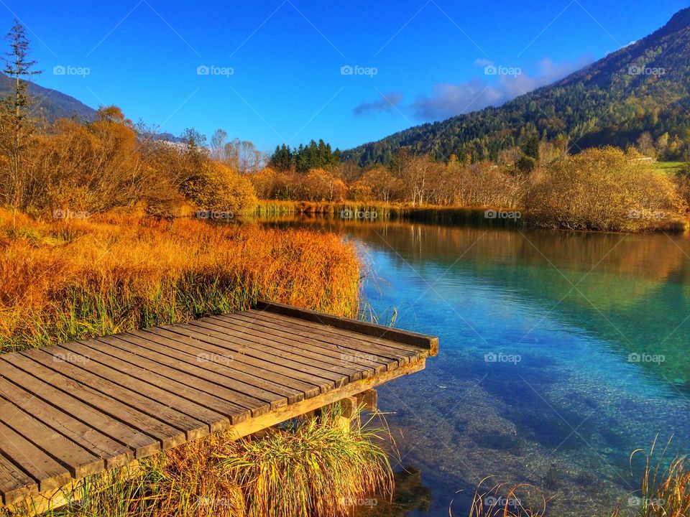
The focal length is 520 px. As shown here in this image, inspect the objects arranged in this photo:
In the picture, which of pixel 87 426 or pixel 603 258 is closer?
pixel 87 426

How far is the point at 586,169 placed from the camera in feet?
101

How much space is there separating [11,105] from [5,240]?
2385 cm

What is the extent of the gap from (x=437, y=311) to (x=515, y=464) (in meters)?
6.14

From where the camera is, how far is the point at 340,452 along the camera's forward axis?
154 inches

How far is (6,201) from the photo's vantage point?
15.4 m

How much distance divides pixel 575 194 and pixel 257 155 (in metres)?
39.3

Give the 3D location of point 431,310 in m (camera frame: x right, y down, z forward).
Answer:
(1.82, 1.09, 10.87)

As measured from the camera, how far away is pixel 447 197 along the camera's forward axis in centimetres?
5134

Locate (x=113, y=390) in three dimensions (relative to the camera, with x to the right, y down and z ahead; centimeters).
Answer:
(-170, 97, 380)

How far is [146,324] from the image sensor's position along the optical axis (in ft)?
20.1

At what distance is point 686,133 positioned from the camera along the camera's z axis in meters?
72.8

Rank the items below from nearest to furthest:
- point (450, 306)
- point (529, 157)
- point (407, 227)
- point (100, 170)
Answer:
1. point (450, 306)
2. point (100, 170)
3. point (407, 227)
4. point (529, 157)

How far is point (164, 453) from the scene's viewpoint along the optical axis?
3.13 meters

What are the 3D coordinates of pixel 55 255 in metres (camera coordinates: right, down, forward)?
(-4.54, -0.04, 8.11)

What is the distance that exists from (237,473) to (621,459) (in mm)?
3782

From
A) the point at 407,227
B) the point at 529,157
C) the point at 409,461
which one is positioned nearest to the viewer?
the point at 409,461

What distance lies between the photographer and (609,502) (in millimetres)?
4199

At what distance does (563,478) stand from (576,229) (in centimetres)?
3093

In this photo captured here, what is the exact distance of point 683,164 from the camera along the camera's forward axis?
43.6 metres

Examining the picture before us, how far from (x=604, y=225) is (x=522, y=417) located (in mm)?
29091

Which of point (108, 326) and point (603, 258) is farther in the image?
point (603, 258)

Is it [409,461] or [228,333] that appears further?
[228,333]
